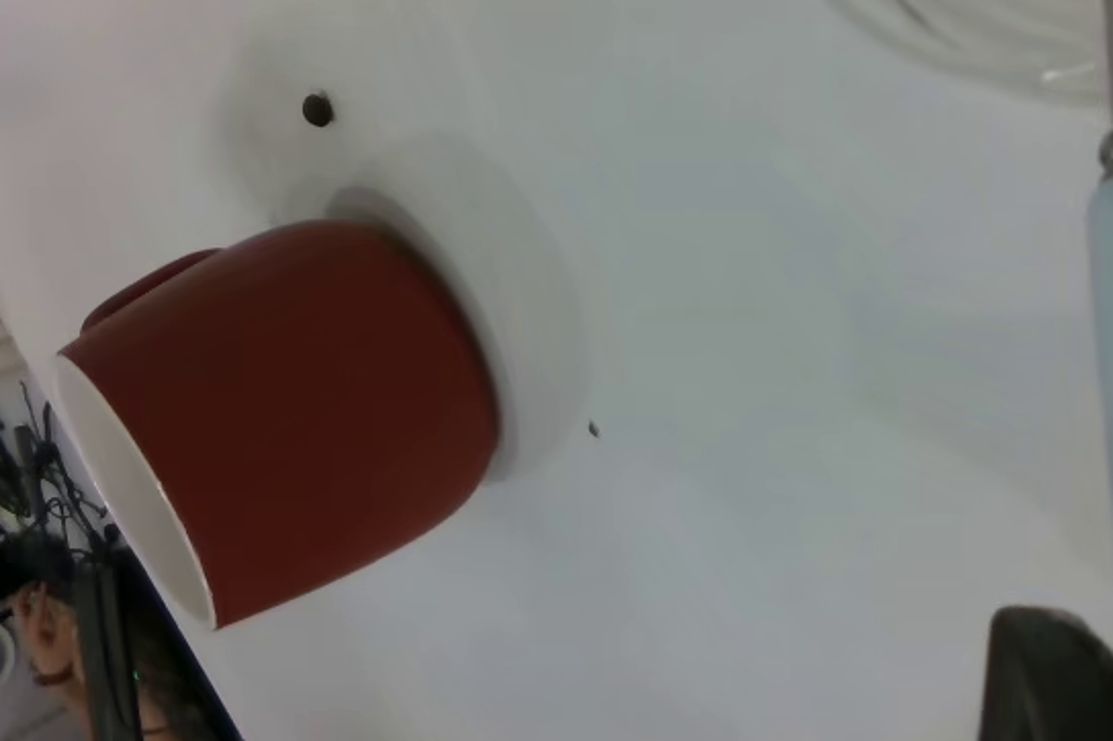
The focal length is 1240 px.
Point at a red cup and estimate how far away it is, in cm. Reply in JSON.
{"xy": [279, 402], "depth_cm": 29.7}
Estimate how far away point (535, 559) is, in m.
0.370
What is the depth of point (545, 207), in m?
0.278
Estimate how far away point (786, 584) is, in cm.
27.3
